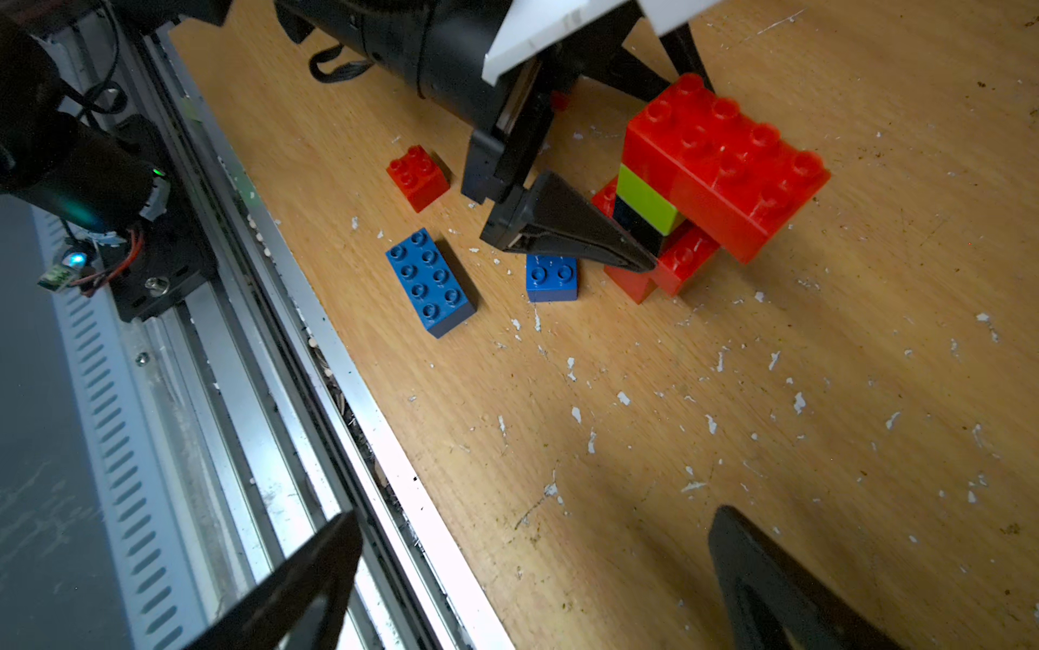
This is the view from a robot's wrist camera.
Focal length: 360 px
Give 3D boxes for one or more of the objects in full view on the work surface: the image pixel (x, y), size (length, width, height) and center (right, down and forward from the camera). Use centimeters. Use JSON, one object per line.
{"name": "blue toy brick", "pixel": [439, 300], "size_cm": [6.4, 3.1, 2.4], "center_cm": [-5.8, -2.5, 24.4]}

